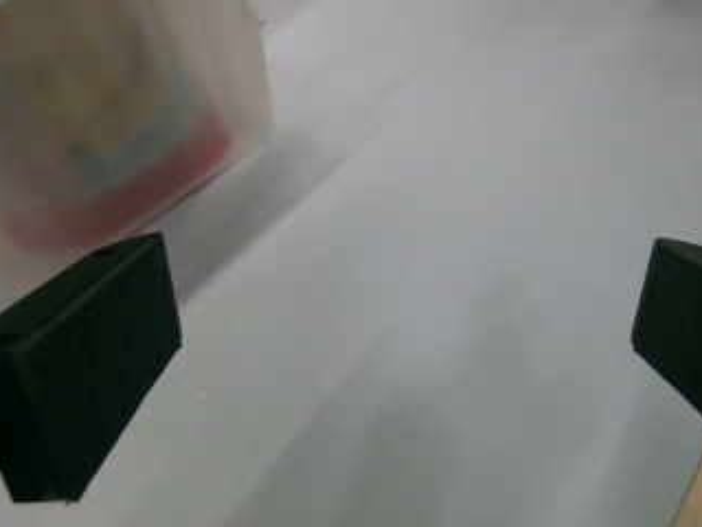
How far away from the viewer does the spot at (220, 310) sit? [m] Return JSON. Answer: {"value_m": 0.167}
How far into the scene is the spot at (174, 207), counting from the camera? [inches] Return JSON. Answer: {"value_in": 7.7}
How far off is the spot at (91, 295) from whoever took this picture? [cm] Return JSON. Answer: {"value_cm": 7.0}
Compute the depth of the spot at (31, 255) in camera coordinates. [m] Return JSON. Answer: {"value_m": 0.162}
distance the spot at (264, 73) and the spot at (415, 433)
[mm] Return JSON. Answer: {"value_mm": 145}
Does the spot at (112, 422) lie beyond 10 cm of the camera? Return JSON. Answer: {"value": false}
